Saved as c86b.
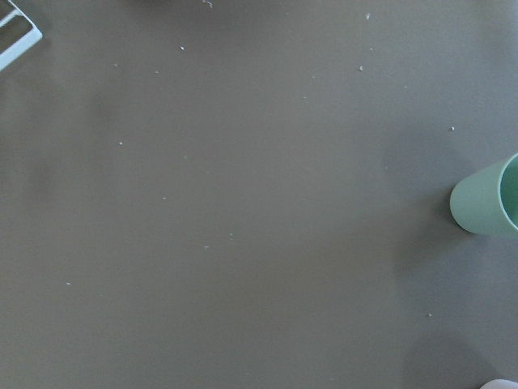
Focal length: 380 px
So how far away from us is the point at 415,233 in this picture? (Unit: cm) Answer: 35.7 cm.
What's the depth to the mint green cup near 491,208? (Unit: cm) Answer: 30.1 cm.
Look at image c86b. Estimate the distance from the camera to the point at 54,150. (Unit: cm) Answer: 33.1 cm.
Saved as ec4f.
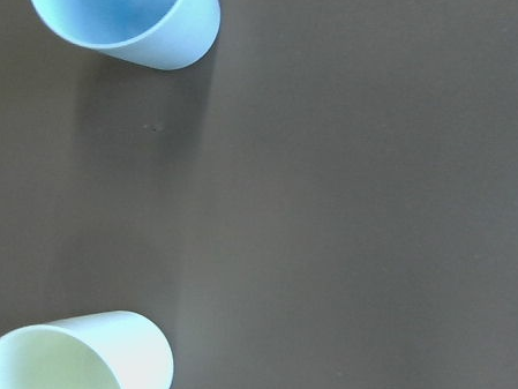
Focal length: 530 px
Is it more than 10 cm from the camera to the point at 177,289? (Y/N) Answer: Y.
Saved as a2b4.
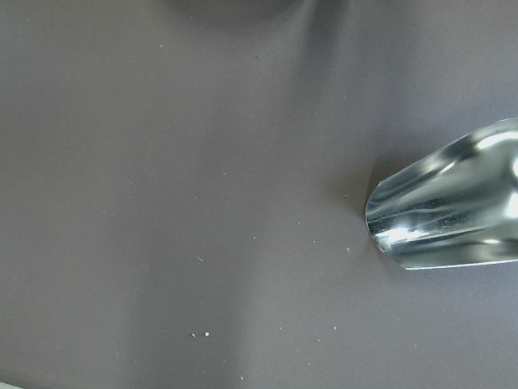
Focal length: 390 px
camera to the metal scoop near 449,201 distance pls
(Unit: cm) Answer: 28.5 cm.
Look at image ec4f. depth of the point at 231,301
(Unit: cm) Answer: 29.4 cm.
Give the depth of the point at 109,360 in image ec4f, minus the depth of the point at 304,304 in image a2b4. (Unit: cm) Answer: -8.1 cm.
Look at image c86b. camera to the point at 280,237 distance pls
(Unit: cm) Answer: 34.2 cm.
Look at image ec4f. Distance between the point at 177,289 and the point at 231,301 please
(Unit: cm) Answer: 3.2 cm.
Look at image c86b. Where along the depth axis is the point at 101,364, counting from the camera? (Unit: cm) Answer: 31.1 cm.
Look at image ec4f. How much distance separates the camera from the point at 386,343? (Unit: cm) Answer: 28.0 cm.
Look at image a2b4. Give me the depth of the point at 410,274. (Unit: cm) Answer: 30.8 cm.
